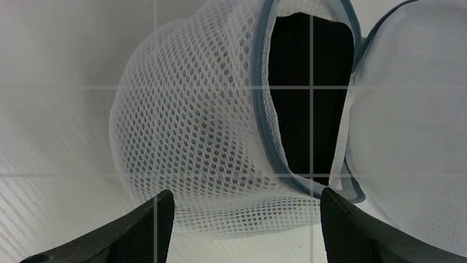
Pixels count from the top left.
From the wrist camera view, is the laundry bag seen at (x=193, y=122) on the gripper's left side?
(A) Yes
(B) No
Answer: A
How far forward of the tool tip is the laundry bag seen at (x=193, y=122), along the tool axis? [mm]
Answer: 30 mm.
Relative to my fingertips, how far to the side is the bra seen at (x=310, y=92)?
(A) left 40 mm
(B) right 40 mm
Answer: B
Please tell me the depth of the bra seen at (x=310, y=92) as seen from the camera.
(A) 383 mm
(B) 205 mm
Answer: B
